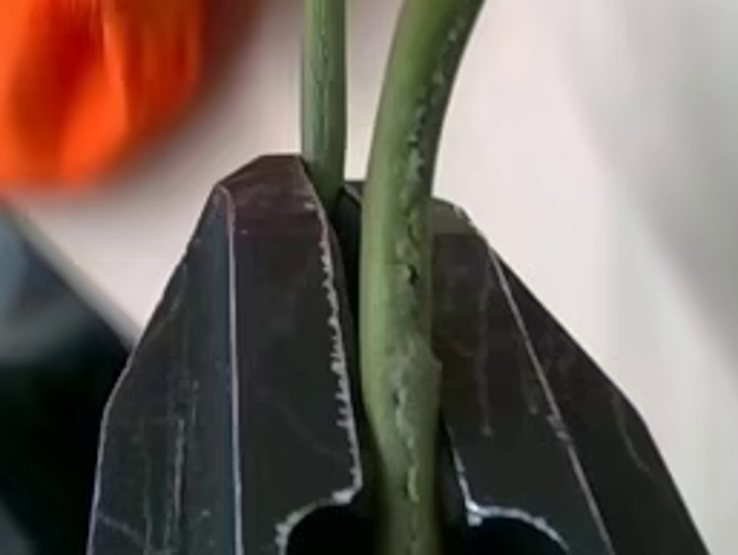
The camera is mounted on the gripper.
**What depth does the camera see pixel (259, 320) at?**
2.7 inches

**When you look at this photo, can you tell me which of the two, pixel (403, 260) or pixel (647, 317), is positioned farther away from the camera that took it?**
pixel (647, 317)

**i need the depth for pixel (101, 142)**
6.9 inches

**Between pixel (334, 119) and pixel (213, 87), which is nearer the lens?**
pixel (334, 119)

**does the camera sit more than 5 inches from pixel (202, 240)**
no

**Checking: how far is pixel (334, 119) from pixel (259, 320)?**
1.3 inches

